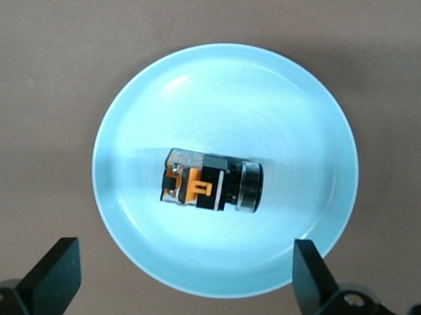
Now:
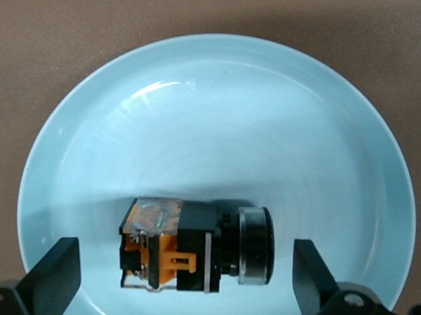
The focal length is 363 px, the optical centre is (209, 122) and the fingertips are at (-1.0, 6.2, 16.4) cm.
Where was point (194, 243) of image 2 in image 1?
[212, 176]
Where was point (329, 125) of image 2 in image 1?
[309, 114]
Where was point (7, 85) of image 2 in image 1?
[94, 60]
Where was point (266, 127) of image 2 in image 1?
[267, 110]
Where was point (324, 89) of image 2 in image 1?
[308, 90]
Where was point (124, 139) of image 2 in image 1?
[170, 106]
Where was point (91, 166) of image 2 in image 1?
[145, 122]
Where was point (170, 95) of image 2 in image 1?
[205, 81]
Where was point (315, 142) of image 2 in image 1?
[299, 124]
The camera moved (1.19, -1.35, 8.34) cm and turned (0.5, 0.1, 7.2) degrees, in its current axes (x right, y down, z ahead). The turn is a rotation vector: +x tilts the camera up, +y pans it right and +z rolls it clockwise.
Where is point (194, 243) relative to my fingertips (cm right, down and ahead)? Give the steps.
In image 1: (212, 176)
Lens distortion: small
Corrected for the turn = (212, 176) rotated by (-0.5, -0.1, -7.2) degrees = (218, 178)
Shift in y = 178 - 243 = -65 px
Pixels from centre = 178 - 122 = 56 px
Depth = (focal length × move down - pixels from centre × move ahead) / shift = (363 × (-1.35) - 56 × 8.34) / (-65) = (-490.05 - 467.04) / (-65) = -957.09 / (-65) = 14.7 cm
Right of the camera = (x - centre x) × depth / focal length = (194 - 209) × 14.7 / 363 = -0.6 cm
Down from the camera = (y - centre y) × depth / focal length = (243 - 122) × 14.7 / 363 = 4.9 cm
From the fingertips = (right, down, depth) - fingertips = (-0.6, 4.9, 14.7) - (-1.0, 6.2, 16.4) = (0.4, -1.3, -1.7) cm
Would closing now pinch that exact spot? maybe
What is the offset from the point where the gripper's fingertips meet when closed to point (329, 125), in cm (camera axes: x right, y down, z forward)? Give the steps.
In image 1: (309, 114)
Lens distortion: small
Corrected for the turn = (309, 114) rotated by (-0.5, -0.1, -7.2) degrees = (307, 105)
Shift in x = 307 - 329 = -22 px
Pixels from centre = 307 - 209 = 98 px
Depth = (focal length × move right - pixels from centre × move ahead) / shift = (363 × 1.19 - 98 × 8.34) / (-22) = (431.97 - 817.32) / (-22) = -385.35 / (-22) = 17.5 cm
Right of the camera = (x - centre x) × depth / focal length = (329 - 209) × 17.5 / 363 = 5.8 cm
Down from the camera = (y - centre y) × depth / focal length = (125 - 122) × 17.5 / 363 = 0.1 cm
From the fingertips = (right, down, depth) - fingertips = (5.8, 0.1, 17.5) - (-1.0, 6.2, 16.4) = (6.8, -6.1, 1.1) cm
Would closing now pinch that exact spot? no
